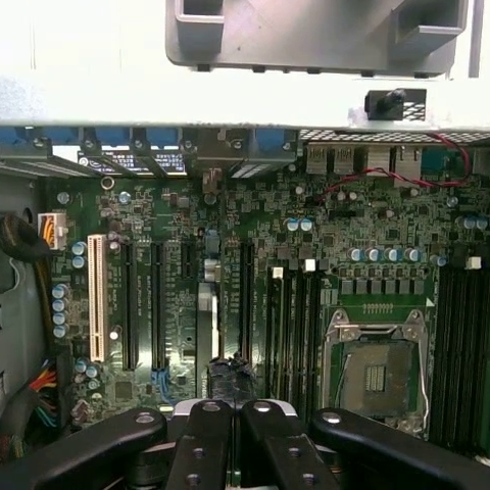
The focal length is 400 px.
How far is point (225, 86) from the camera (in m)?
0.12
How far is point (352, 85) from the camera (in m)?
0.12
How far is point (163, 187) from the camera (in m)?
0.27
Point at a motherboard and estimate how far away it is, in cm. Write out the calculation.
Pixel: (294, 275)
Opposite edges: (53, 285), (442, 291)
Span in the image = √((442 − 53)² + (291 − 285)²) = 389 px
Physical span ≈ 27.6 cm
Distance = focal length × physical span ÷ span in the image = 400 × 27.6 ÷ 389 = 28.4 cm
